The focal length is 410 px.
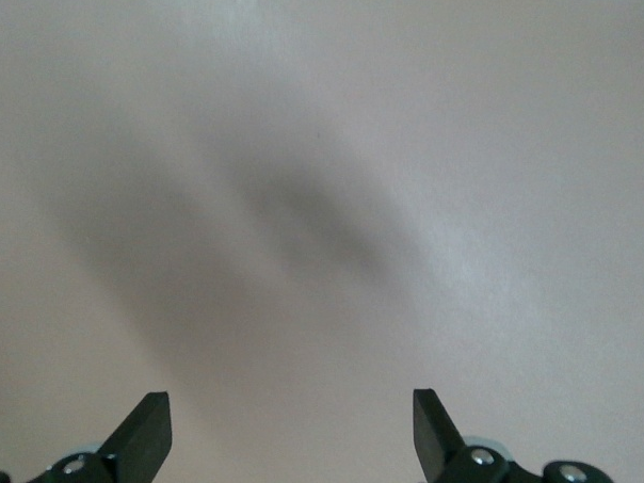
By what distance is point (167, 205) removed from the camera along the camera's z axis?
42.5cm

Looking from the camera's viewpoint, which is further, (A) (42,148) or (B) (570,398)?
(A) (42,148)

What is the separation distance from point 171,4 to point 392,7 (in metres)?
0.222

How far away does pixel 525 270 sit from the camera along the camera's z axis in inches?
14.22

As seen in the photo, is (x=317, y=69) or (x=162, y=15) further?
(x=162, y=15)

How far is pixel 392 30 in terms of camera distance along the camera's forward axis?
0.375 m

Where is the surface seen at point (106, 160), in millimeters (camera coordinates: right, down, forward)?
(-229, -86, 435)

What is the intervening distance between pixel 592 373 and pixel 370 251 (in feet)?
0.719

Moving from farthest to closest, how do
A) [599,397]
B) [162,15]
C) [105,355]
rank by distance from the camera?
[105,355] > [162,15] > [599,397]

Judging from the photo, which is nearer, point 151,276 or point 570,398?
point 570,398

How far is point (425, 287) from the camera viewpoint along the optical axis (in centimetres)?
37.7

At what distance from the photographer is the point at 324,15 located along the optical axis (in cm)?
38.6

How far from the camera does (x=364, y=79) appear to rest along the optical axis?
15.00 inches

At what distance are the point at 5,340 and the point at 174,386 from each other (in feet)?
0.683

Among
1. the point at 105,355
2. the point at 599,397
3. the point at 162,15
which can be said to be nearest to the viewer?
the point at 599,397

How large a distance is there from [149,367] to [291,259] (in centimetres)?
19.8

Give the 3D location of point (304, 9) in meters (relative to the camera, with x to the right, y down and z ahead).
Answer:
(-0.017, -0.220, 0.389)

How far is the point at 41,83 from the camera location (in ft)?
1.454

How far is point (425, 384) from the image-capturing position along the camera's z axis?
381 millimetres

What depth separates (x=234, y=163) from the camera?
1.337ft

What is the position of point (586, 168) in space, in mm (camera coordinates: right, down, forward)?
(225, -62, 349)

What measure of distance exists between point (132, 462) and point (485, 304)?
32.2cm

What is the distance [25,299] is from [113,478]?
0.445 metres
